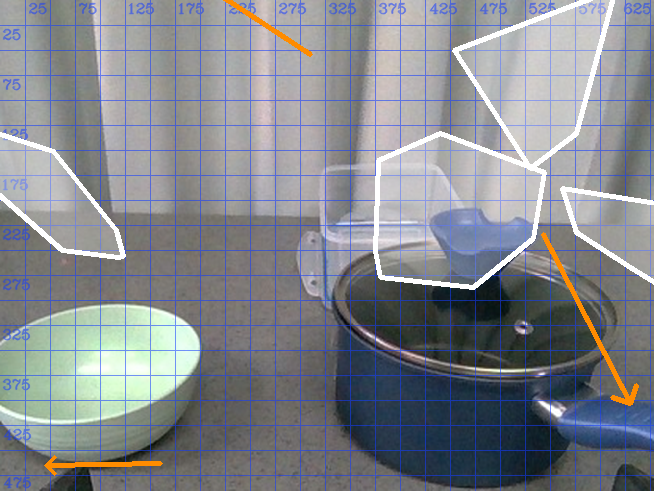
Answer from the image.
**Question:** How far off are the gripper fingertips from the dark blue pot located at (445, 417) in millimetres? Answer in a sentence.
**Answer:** I estimate 258 mm.

